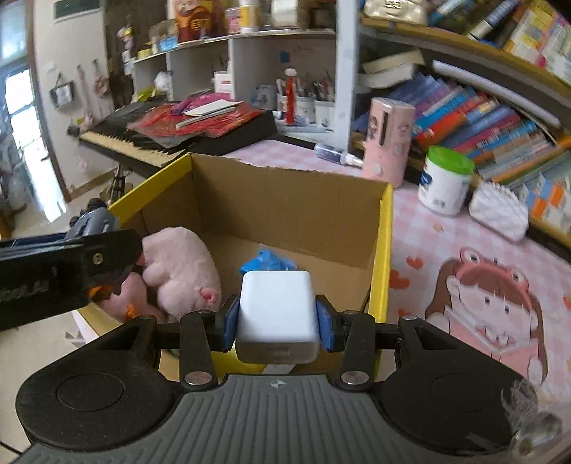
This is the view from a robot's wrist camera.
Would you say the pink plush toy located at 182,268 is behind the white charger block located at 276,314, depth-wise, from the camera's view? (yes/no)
yes
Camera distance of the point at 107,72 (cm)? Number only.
174.5
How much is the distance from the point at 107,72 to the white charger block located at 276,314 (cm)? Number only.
273.4
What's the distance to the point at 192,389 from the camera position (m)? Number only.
0.052
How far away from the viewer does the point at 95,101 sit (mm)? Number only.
1805
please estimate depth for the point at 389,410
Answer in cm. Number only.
4.3
